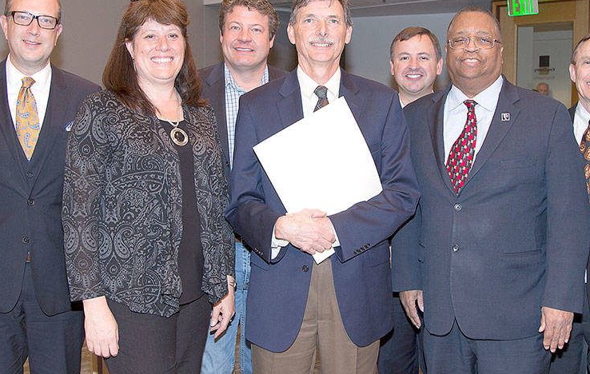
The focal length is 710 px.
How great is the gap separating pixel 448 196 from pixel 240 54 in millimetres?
1016

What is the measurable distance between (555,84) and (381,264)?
23.6 ft

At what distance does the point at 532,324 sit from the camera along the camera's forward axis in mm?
2302

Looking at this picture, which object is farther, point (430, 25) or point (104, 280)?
point (430, 25)

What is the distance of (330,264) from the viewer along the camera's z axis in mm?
2207

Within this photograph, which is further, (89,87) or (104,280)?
(89,87)

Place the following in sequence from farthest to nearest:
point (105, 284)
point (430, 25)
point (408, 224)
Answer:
1. point (430, 25)
2. point (408, 224)
3. point (105, 284)

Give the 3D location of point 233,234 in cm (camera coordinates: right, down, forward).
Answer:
(-21, 16, 236)

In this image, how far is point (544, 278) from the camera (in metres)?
2.32

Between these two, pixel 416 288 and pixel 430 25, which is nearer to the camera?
pixel 416 288

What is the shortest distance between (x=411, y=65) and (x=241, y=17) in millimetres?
940

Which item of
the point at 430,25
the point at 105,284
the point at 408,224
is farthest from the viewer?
the point at 430,25

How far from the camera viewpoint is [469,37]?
2.40 m

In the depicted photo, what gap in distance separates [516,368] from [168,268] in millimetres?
1178

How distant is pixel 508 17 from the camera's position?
8.92 metres

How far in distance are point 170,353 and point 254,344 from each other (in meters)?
0.34

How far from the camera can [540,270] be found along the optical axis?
2.32 metres

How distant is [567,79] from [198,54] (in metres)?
4.63

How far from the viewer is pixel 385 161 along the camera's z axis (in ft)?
7.48

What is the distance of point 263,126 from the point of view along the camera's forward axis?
90.4 inches

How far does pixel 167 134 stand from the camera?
6.87 feet

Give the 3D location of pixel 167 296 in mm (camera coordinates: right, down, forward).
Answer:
(-364, 312, 2018)

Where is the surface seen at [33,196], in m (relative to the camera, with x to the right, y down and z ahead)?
(-0.90, 0.03, 2.44)
